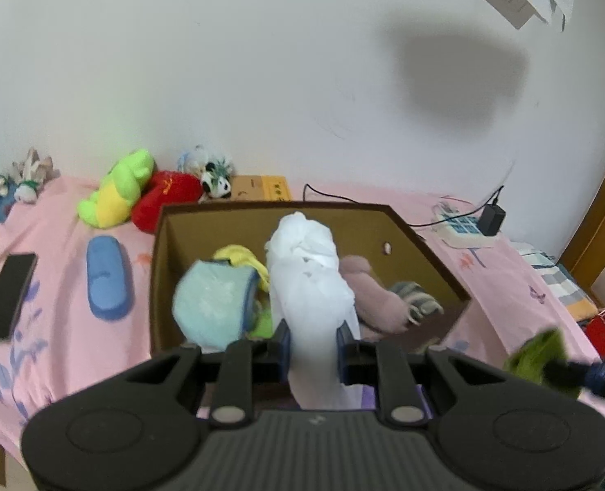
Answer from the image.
Along the viewing direction, how far away is the open brown box at pixel [432, 262]? Reply in plain English.
Answer:
From the viewpoint of this photo, the open brown box at pixel [432, 262] is 0.36 m away.
Is the pink bedsheet at pixel [64, 327] in excess of 0.15 m from the lens?
Answer:
yes
From the camera, how far is the blue case at pixel [105, 282]? Reply in plain English.
Answer:
The range from the camera to the blue case at pixel [105, 282] is 0.34 m.
what depth is the pink plush at pixel [371, 299] at
Reply in plain English.
Answer:
The image puts the pink plush at pixel [371, 299] at a depth of 0.28 m.
